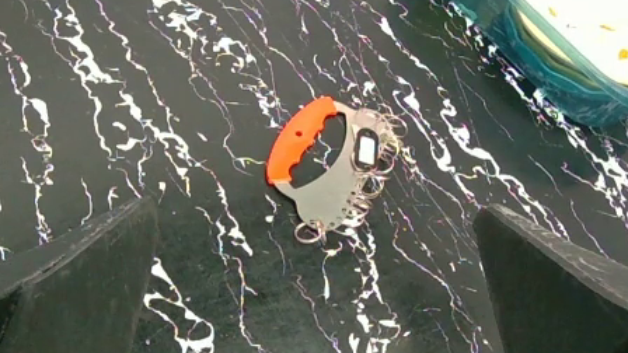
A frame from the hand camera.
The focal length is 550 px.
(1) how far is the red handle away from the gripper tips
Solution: 14.1 inches
